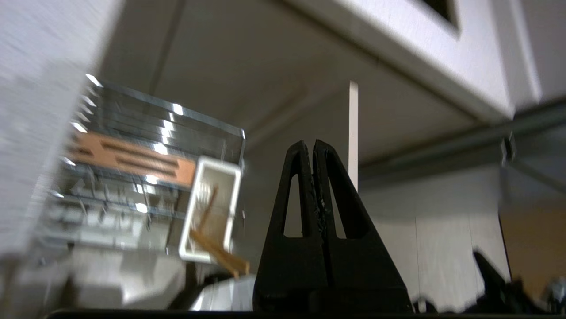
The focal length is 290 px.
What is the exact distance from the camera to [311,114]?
51.7 centimetres
